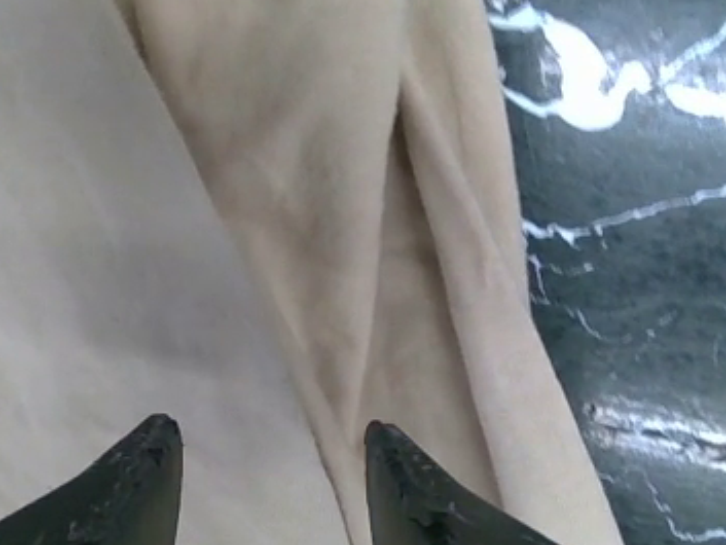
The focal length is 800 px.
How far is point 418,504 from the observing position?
102 millimetres

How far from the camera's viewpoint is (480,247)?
0.585 feet

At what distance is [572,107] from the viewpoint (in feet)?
0.613

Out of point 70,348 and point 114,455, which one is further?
point 70,348

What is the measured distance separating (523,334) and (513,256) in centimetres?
1.7

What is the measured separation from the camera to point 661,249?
191 mm

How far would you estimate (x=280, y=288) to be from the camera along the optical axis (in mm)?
186

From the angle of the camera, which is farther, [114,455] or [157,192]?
[157,192]

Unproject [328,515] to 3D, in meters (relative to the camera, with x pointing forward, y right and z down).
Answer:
(0.192, -0.009, 0.059)

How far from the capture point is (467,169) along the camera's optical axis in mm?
179

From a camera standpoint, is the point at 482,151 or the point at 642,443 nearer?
the point at 482,151

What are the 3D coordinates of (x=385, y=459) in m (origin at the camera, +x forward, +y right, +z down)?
(0.129, 0.004, 0.030)

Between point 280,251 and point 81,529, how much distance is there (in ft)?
0.343

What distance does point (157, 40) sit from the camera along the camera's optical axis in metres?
0.181

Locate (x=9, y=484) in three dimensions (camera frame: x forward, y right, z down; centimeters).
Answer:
(20.6, -9.6, 5.7)

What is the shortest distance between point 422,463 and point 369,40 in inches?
3.70

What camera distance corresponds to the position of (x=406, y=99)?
176 mm

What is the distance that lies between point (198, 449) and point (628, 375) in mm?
106

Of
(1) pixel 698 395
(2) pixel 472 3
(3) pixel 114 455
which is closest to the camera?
(3) pixel 114 455

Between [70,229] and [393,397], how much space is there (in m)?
0.088

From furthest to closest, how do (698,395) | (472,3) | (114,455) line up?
(698,395) > (472,3) > (114,455)

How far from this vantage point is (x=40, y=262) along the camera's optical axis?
0.631 feet
